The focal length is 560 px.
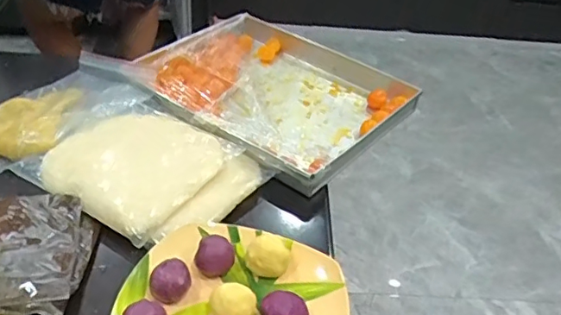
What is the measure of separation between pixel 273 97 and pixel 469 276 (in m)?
1.054

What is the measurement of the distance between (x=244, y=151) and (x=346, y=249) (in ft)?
3.551

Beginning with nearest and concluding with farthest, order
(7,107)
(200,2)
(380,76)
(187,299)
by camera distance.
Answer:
(187,299) → (7,107) → (380,76) → (200,2)

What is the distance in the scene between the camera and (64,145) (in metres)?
0.700

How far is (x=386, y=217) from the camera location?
186.0cm

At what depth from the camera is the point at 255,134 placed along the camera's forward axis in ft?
2.420

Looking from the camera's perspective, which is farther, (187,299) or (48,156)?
(48,156)

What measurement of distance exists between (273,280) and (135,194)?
196 millimetres

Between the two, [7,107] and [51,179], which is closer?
[51,179]

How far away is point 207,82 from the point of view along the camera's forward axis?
2.878 ft

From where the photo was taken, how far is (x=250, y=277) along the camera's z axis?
23.17 inches

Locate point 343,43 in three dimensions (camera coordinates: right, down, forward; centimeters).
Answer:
(32.4, -58.2, 288.1)

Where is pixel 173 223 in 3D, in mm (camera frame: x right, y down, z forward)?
(-119, 73, 621)

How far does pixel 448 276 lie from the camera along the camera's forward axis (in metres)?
1.653

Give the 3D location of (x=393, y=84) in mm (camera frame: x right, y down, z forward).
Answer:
(180, -116, 894)

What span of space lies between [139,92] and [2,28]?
2.184 metres

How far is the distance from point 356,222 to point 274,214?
1.164m

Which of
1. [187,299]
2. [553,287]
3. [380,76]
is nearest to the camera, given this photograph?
[187,299]

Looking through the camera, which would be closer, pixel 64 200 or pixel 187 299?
pixel 187 299

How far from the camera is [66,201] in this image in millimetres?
631

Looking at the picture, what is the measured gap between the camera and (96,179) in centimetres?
65.7

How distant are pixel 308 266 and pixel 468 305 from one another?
114.6cm

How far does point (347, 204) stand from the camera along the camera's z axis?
1.885m
